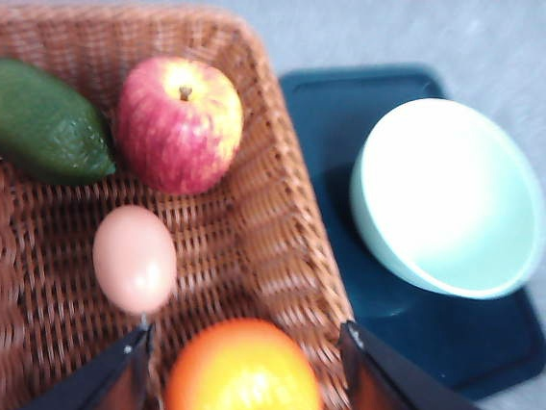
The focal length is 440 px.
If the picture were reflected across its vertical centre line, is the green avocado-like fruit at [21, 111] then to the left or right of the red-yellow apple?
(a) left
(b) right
(b)
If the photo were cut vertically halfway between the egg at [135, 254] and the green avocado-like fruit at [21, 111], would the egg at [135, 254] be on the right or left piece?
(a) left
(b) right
(b)
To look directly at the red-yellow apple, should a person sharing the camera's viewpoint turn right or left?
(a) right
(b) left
(b)
